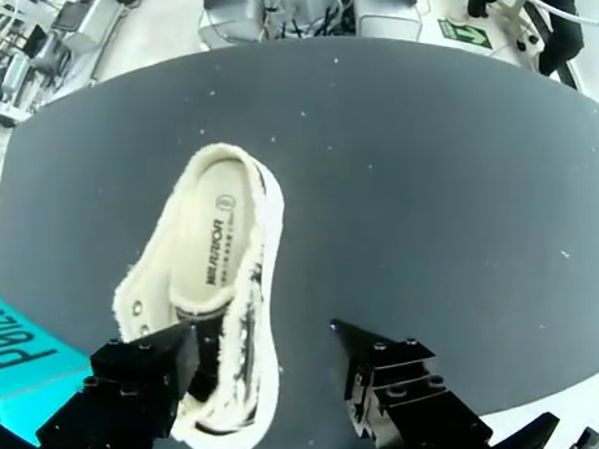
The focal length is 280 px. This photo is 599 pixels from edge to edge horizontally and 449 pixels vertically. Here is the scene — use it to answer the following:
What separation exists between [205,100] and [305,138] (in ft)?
0.366

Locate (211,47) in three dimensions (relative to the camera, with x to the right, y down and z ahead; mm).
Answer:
(-313, -685, 859)

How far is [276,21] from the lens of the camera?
773mm

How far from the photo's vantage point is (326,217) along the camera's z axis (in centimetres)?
22.0

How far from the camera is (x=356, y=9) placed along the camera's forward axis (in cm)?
69.5

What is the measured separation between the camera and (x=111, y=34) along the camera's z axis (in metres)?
1.199

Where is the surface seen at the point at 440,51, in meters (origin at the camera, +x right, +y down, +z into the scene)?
(0.152, -0.175, 0.215)

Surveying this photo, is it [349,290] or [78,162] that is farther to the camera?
[78,162]

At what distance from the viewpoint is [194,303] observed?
150 mm

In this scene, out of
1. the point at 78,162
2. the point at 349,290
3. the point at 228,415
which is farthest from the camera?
the point at 78,162

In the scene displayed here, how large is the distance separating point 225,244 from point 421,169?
6.62 inches

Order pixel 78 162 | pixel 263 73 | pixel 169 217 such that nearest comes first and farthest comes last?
pixel 169 217 < pixel 263 73 < pixel 78 162

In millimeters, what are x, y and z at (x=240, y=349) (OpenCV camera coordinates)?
(-31, 68, 137)

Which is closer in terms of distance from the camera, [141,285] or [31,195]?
[141,285]

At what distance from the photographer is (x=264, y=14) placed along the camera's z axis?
0.777 m

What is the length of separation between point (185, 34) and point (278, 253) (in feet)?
4.889

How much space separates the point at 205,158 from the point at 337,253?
0.408 ft

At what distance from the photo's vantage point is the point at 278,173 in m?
0.227

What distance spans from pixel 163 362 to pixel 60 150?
39.9 cm

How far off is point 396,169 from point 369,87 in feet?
0.261

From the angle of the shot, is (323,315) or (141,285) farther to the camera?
(323,315)

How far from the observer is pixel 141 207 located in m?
0.245

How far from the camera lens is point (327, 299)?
8.43 inches
